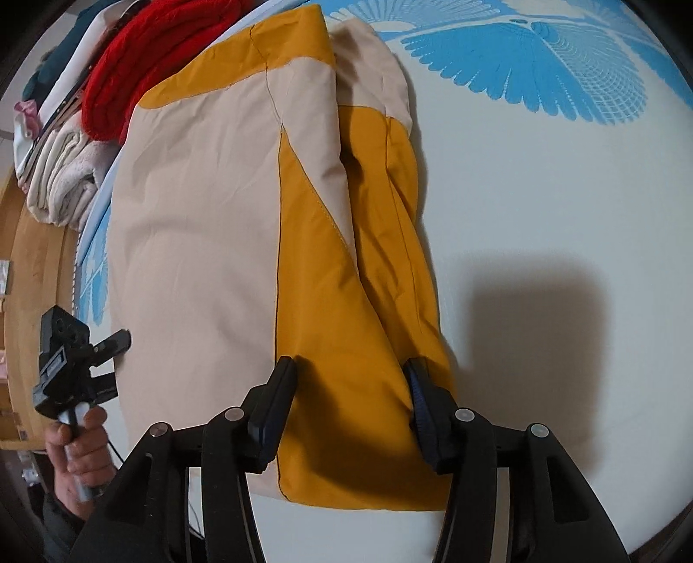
Query: Is the spot at pixel 202,392 nearer to the point the photo was taken from than the spot at pixel 172,173? Write 1 for yes and 0 for no.
Result: 1
Query: Work out how far the spot at pixel 366,463 is from the camera's viewpoint. Roughly is fine.
Result: Close to 4 in.
Query: What's the range from the camera to the spot at pixel 568,356? Roughly is fine.
Result: 4 in.
Query: what is distance between the spot at pixel 568,356 and the spot at pixel 540,164
Roughly is fine.
Result: Approximately 4 in.
Query: How far into the scene is the spot at pixel 244,325, counting from the camera? Roughly is fine.
Result: 6 in, roughly.
Query: Check whether the distance from the camera to the spot at pixel 540,164 is below 7.9 in. Write 1 for yes and 0 for no.
Result: 1
Query: How much is the distance from the spot at pixel 172,173 to the spot at pixel 455,351? Roughly is fine.
Result: Estimated: 10 in.
